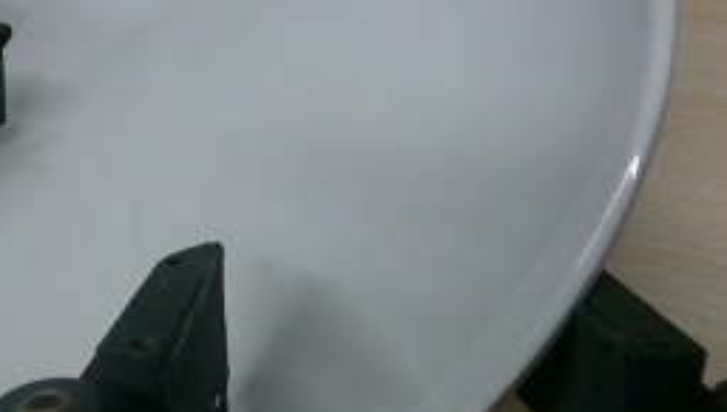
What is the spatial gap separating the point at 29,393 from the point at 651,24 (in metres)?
0.091

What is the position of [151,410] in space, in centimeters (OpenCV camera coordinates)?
(-2.3, 2.3, 6.6)

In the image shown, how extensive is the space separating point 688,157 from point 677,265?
2.6 centimetres

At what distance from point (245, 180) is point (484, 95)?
0.202 ft

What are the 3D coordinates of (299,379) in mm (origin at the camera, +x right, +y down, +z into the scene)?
(-10, 27, 95)

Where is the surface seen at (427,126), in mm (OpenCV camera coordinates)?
(11, -14, 114)

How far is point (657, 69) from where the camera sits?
8.4 cm

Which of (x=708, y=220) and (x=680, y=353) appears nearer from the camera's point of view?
(x=680, y=353)

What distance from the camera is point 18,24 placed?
0.202 meters

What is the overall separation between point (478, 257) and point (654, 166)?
7.3 centimetres

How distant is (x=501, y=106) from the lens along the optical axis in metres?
0.100

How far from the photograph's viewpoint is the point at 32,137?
18.3cm

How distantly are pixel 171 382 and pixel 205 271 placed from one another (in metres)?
0.022

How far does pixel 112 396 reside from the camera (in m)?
0.066

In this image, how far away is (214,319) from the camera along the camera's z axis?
0.274ft

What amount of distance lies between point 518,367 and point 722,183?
0.283 ft

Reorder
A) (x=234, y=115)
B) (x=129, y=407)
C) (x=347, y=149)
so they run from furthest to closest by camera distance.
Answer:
(x=234, y=115) > (x=347, y=149) > (x=129, y=407)

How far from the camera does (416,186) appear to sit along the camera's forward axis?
0.355ft

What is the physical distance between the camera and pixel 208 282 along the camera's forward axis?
0.277 ft

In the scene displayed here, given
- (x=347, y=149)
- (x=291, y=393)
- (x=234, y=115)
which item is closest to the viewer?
(x=291, y=393)

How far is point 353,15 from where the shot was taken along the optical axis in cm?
15.2

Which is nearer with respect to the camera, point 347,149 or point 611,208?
point 611,208

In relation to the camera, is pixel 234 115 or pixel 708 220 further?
pixel 234 115
